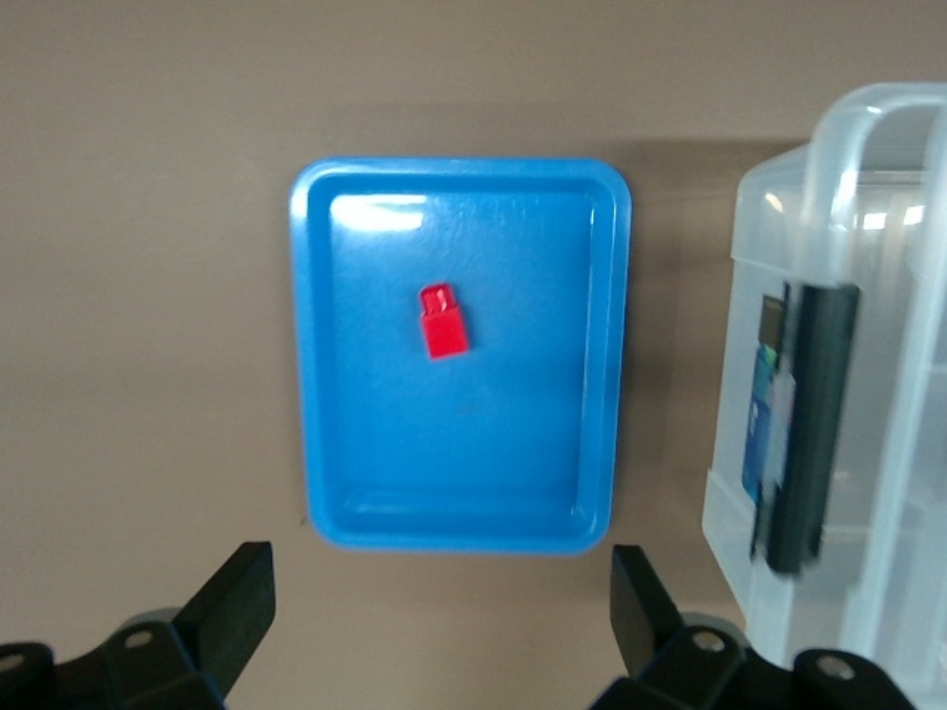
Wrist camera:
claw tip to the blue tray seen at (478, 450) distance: 14.0 in
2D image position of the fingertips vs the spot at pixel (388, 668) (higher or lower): higher
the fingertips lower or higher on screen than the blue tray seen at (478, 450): lower
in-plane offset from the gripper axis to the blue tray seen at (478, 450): 0.4 in to the right / 1.9 in down
